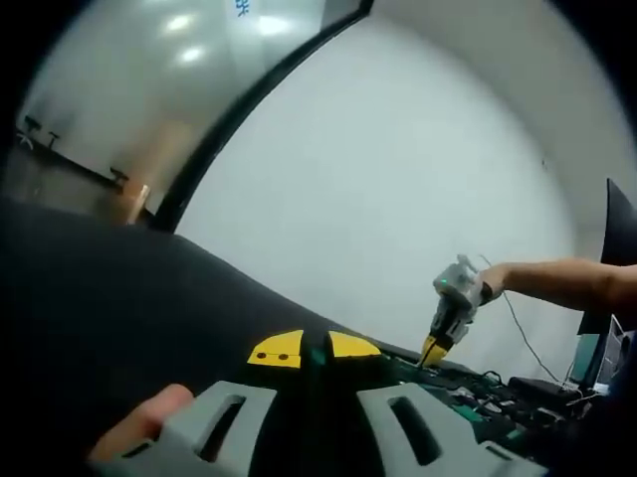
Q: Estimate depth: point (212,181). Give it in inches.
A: Approximately 21.4 inches
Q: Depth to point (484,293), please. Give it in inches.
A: Approximately 11.1 inches
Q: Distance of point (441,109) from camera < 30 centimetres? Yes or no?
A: No
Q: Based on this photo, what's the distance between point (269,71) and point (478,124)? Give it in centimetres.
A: Approximately 97.7 centimetres
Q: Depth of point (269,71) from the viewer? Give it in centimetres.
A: Approximately 54.2 centimetres
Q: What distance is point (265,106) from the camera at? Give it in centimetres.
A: Approximately 57.7 centimetres
